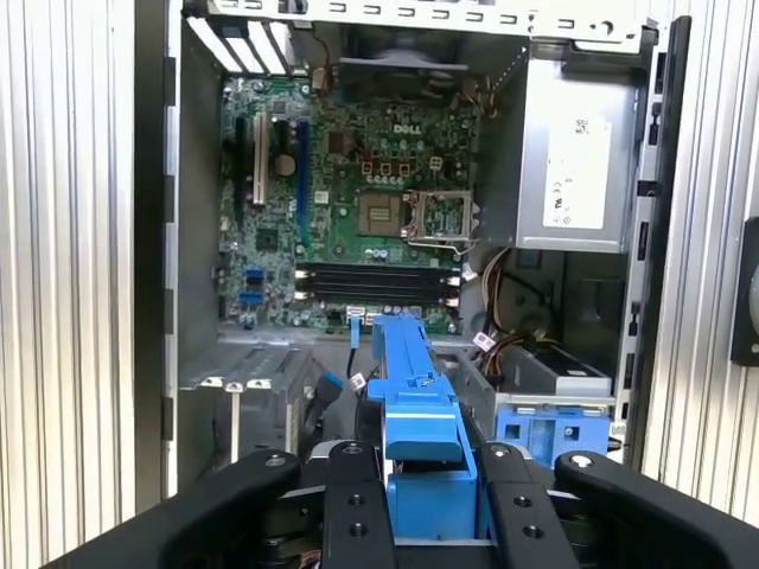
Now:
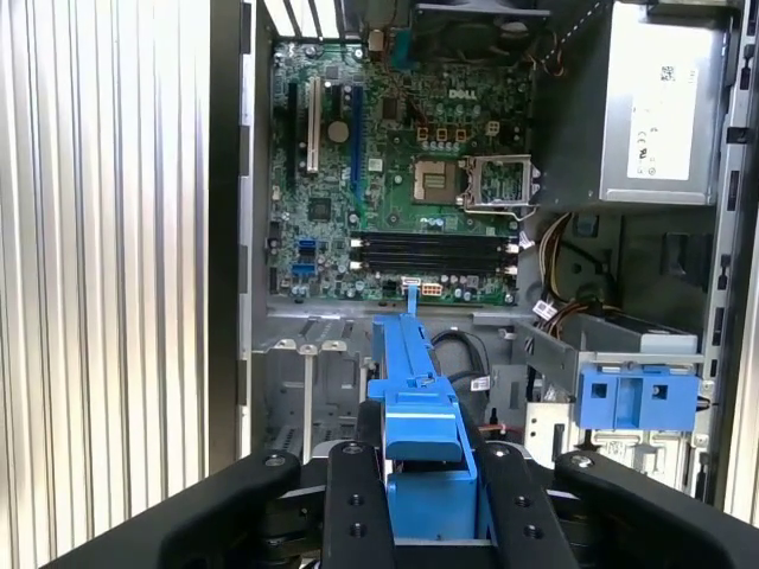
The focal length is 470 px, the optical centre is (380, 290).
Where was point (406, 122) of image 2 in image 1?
[351, 156]
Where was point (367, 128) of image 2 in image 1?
[313, 162]
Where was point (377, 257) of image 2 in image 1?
[323, 287]
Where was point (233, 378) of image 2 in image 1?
[159, 413]
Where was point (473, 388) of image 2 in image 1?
hidden
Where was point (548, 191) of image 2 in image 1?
[486, 226]
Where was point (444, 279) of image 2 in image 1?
[387, 309]
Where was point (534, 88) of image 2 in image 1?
[478, 123]
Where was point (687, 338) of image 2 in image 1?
[600, 381]
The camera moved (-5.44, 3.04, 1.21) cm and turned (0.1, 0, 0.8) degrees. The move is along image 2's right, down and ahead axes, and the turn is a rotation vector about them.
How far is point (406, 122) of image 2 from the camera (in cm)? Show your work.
In image 1: (351, 156)
Lens distortion: small
Without the rotation = (351, 156) rotated by (-0.1, 0, -0.8) degrees = (349, 157)
Disparity in x = 349 - 406 = -57 px
Pixels from centre = 349 - 380 = -31 px
Depth = (focal length × move right - pixels from centre × move ahead) / disparity = (470 × (-5.44) - (-31) × 1.21) / (-57) = (-2556.8 - (-37.51)) / (-57) = -2519.29 / (-57) = 44.2 cm
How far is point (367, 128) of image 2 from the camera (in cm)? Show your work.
In image 1: (313, 162)
Lens distortion: small
Without the rotation = (313, 162) rotated by (-0.1, 0, -0.8) degrees = (311, 164)
Disparity in x = 311 - 367 = -56 px
Pixels from centre = 311 - 380 = -69 px
Depth = (focal length × move right - pixels from centre × move ahead) / disparity = (470 × (-5.44) - (-69) × 1.21) / (-56) = (-2556.8 - (-83.49)) / (-56) = -2473.31 / (-56) = 44.2 cm
